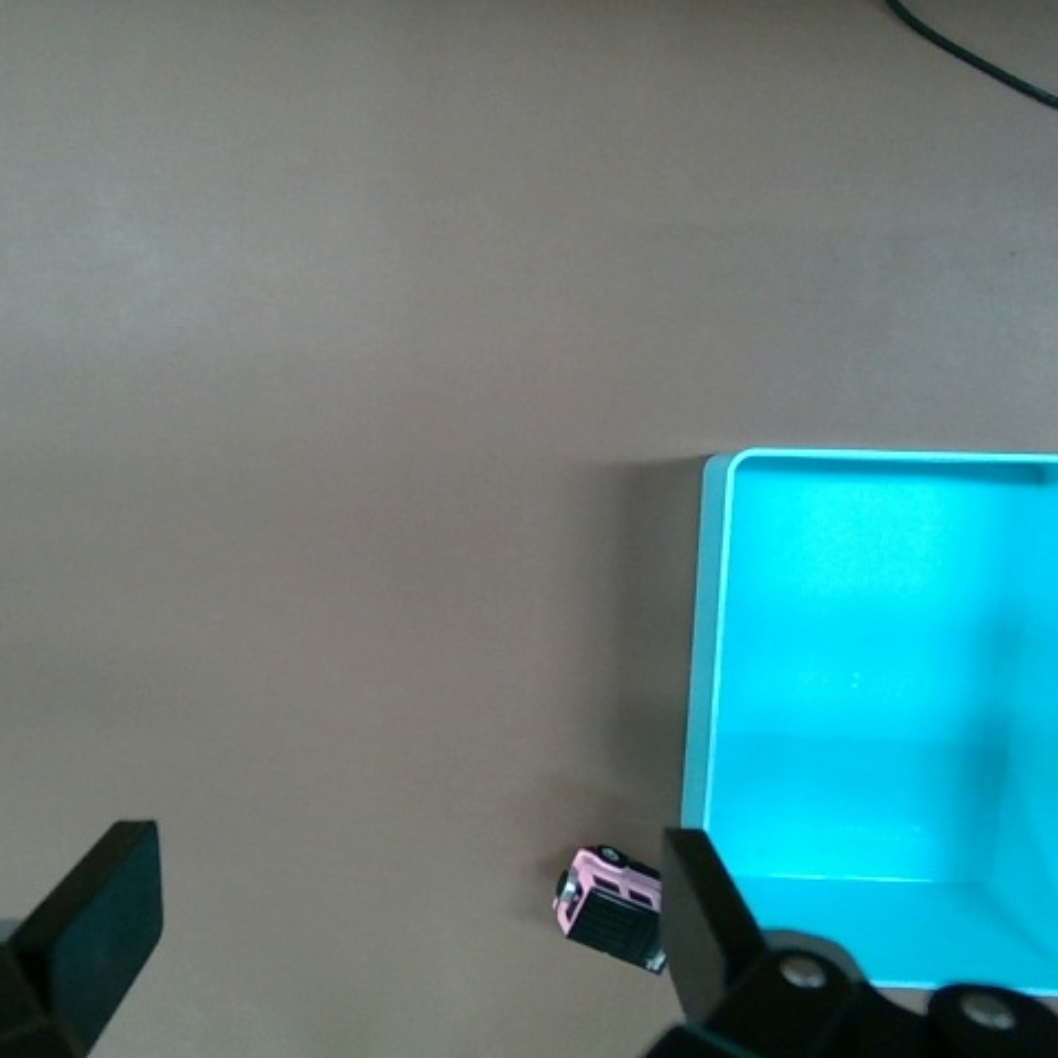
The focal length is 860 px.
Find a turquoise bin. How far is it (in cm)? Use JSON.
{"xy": [926, 622], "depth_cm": 56.1}
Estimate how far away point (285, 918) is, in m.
0.623
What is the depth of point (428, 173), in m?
0.528
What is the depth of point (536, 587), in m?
0.571
